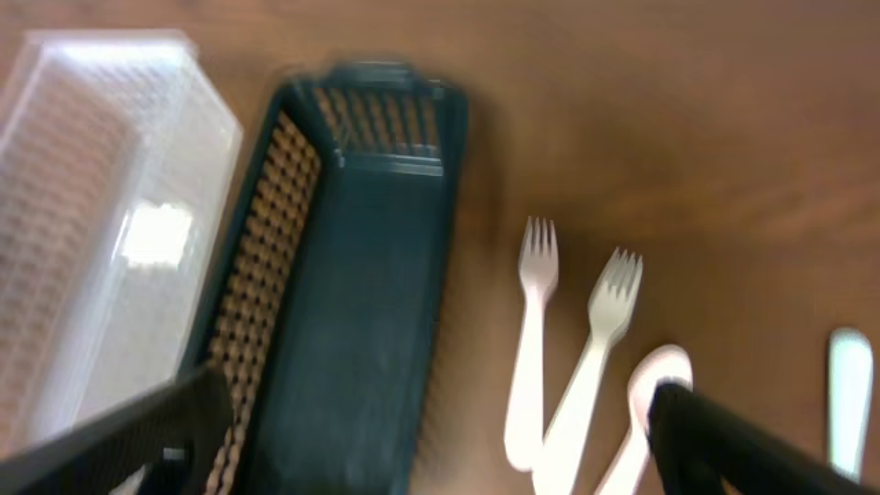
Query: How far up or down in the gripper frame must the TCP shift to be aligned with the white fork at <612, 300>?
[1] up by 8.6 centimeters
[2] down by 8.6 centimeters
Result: 2
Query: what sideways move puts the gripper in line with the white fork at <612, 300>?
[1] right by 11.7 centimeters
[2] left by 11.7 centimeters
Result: 1
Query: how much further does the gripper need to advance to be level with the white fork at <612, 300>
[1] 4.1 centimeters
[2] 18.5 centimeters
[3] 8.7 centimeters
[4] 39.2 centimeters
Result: 2
